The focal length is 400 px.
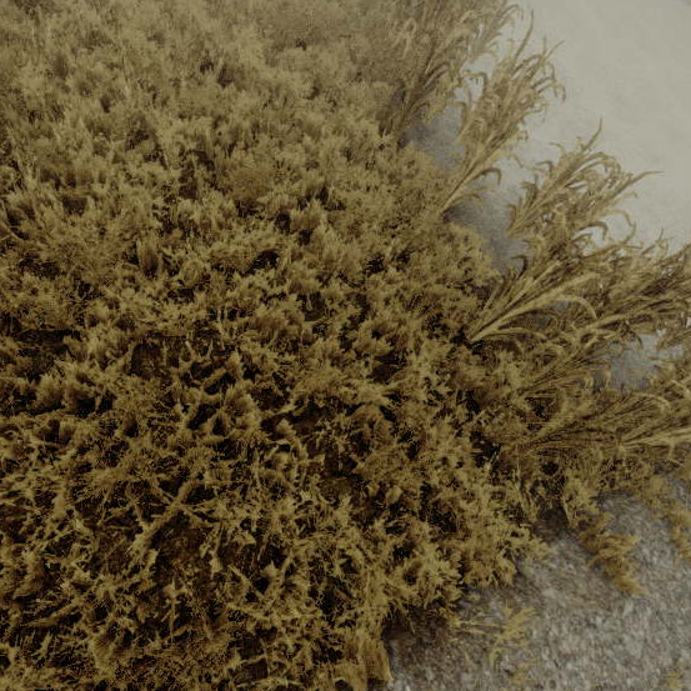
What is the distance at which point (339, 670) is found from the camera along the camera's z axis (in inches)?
108

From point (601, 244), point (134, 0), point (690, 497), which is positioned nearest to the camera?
point (690, 497)

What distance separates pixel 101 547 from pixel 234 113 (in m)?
4.82

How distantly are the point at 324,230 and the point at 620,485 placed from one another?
437 centimetres

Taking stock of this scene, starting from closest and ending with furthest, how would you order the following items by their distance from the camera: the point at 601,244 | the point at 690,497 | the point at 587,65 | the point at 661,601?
the point at 661,601
the point at 690,497
the point at 601,244
the point at 587,65

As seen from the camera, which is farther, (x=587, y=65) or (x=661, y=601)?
(x=587, y=65)

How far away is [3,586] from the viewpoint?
241 centimetres

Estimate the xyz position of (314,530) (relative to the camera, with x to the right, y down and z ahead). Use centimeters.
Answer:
(-27, 158, 345)

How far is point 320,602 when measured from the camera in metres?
3.03

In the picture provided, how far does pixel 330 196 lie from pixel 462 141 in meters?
3.73

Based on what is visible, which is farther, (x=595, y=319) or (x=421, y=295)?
(x=421, y=295)

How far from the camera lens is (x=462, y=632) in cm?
317

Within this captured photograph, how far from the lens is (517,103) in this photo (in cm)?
590

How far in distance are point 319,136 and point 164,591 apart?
5521mm

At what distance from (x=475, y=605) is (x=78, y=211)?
5143 millimetres

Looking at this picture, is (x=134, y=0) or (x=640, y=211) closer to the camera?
(x=134, y=0)

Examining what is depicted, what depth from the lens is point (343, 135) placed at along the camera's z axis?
5612mm

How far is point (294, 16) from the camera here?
6.68 m

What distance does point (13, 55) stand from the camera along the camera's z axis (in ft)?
12.9

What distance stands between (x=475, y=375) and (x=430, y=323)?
3.14 feet

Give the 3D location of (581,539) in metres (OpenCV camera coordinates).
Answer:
(2.25, 1.84, 3.84)

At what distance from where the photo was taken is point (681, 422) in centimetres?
386

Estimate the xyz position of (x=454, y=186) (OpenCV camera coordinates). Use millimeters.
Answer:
(1580, -2315, 5787)
